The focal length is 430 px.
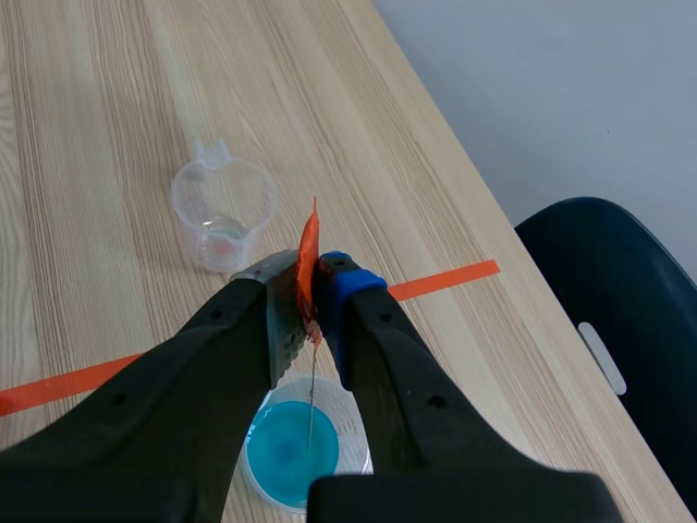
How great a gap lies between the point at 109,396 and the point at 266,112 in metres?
0.557

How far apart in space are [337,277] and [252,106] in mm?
523

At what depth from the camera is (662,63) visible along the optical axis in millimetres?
804

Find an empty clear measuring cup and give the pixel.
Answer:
(223, 213)

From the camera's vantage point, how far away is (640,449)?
1.603 ft

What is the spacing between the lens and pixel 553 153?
3.353 feet

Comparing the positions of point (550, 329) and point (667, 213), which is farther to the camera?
point (667, 213)

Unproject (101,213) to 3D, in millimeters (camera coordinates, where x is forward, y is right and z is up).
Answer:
(433, -260, 48)

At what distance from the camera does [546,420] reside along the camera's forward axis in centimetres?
47.0

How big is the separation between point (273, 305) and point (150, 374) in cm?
4.1

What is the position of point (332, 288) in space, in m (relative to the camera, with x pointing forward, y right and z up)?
(0.106, -0.006, -0.007)

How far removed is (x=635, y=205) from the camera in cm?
109.1

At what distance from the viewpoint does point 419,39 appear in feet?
2.906

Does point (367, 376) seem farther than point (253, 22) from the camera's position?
No

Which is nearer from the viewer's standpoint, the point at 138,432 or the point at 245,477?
the point at 138,432

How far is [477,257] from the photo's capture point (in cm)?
55.6

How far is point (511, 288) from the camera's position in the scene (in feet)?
1.797

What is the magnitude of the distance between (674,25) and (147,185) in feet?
2.992
